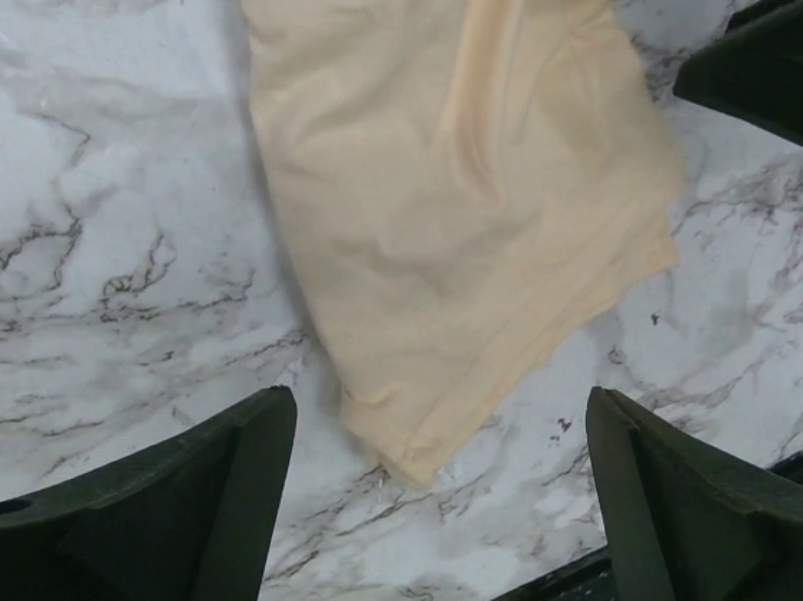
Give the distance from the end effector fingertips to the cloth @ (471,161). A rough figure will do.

5 inches

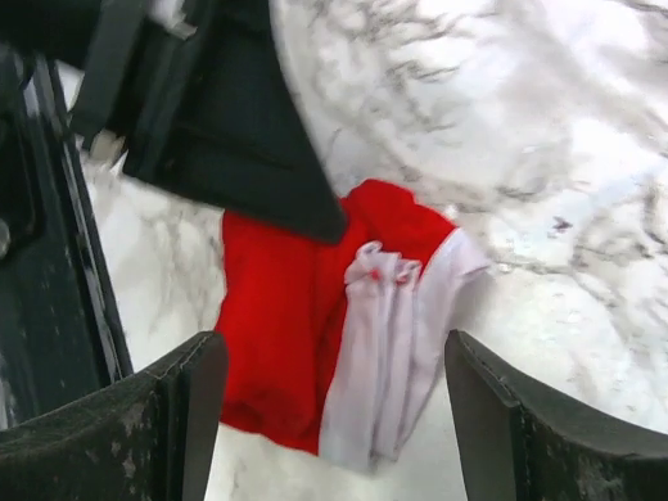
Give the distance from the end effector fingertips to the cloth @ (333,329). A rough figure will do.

3 inches

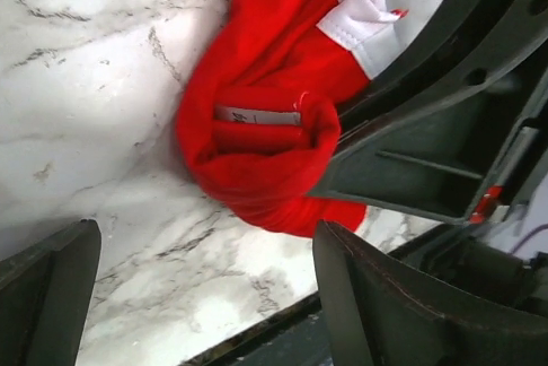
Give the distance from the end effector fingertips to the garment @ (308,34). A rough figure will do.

3 inches

